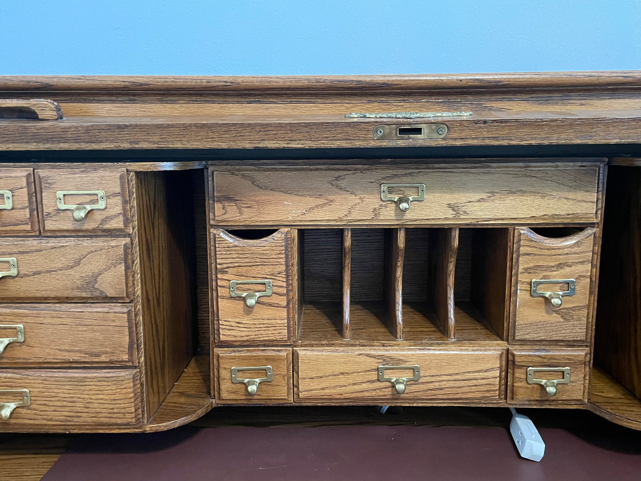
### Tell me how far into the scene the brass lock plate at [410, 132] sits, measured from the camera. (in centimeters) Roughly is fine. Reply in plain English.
From the lens, the brass lock plate at [410, 132] is about 61 centimeters away.

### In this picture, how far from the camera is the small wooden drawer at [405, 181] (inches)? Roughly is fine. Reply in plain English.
Along the camera's viewing axis, the small wooden drawer at [405, 181] is 26 inches out.

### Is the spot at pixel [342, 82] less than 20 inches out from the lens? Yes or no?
No.

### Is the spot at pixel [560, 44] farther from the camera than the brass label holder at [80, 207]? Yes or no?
Yes.

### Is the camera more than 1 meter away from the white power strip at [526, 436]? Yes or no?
No.

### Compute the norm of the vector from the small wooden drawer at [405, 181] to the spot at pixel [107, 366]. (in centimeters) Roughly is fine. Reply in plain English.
distance from the small wooden drawer at [405, 181] to the spot at pixel [107, 366] is roughly 42 centimeters

